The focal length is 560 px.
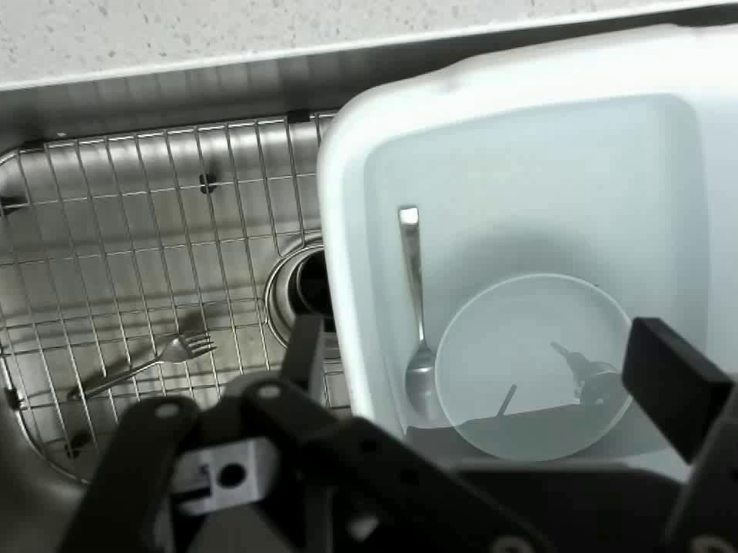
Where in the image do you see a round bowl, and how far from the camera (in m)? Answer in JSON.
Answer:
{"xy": [533, 307], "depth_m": 0.499}

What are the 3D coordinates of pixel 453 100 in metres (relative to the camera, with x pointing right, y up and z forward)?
(0.049, 0.101, 0.324)

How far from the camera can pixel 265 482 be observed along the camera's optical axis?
0.382 ft

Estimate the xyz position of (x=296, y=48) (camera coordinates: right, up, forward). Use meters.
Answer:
(-0.037, 0.115, 0.286)

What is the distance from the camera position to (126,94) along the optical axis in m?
0.427

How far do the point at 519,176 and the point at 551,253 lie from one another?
74 mm

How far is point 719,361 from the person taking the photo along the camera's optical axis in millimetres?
434

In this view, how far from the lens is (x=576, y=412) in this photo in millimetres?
508

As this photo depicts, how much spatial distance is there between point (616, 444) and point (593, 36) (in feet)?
1.128

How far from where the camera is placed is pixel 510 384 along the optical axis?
0.512 m

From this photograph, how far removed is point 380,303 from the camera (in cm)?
43.2

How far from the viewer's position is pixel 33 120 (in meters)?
0.483

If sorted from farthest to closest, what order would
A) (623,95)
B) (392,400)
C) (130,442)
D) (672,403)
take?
(392,400) > (623,95) > (672,403) > (130,442)

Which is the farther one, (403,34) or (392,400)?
(392,400)

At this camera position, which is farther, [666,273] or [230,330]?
[230,330]

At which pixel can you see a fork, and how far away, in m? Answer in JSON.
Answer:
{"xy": [175, 351], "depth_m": 0.564}

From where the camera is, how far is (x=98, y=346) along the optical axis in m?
0.566

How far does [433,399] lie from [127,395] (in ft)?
1.030

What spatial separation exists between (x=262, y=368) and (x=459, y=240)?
0.791 ft
